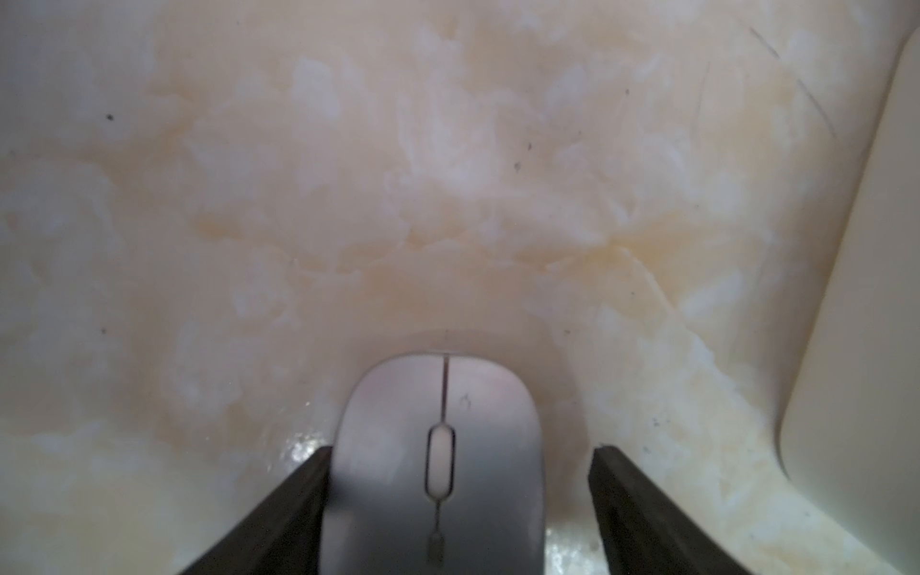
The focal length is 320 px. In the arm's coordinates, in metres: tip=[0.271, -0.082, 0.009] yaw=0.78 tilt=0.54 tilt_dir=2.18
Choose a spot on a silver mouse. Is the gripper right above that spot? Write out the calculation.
Silver mouse: at (436, 468)
Where the gripper would land: (463, 466)
Offset right in the image ≈ -0.009 m
Offset up in the image ≈ 0.006 m
Image right, in the arm's axes = (cos(yaw), sin(yaw)) = (cos(0.78), sin(0.78)) = (0.711, 0.703)
Image up, in the arm's axes = (-sin(yaw), cos(yaw)) = (-0.703, 0.711)
Move = offset right * image right + offset up * image up = -0.009 * (0.711, 0.703) + 0.006 * (-0.703, 0.711) = (-0.011, -0.002) m
New position = tip + move = (0.271, -0.082) + (-0.011, -0.002) = (0.260, -0.084) m
Length of the move = sqrt((-0.011)^2 + (-0.002)^2) = 0.011 m
Lined up (within 0.02 m)? 0.011 < 0.02, so yes
